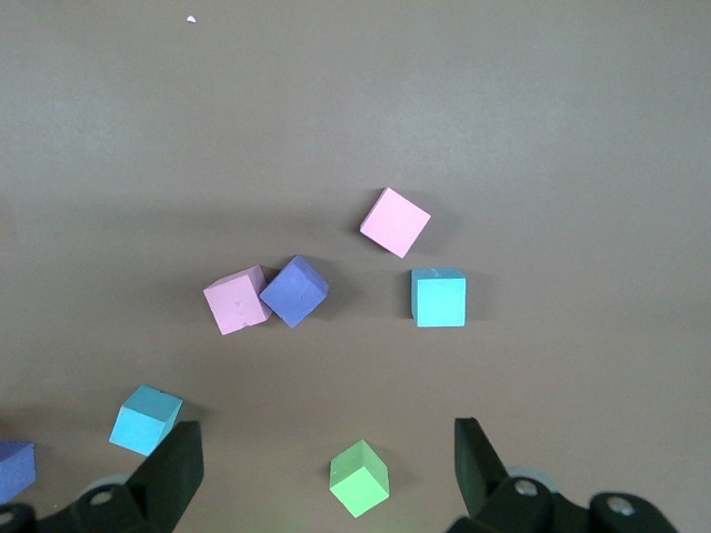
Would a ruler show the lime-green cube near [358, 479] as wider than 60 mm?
Yep.
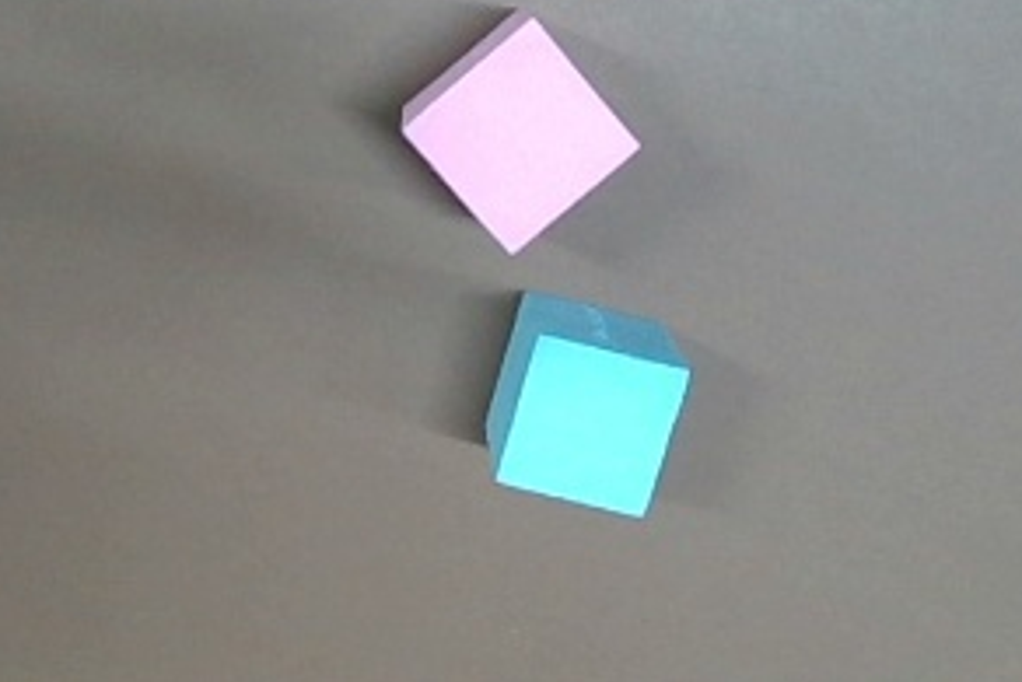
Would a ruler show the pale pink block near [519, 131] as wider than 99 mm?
Nope.
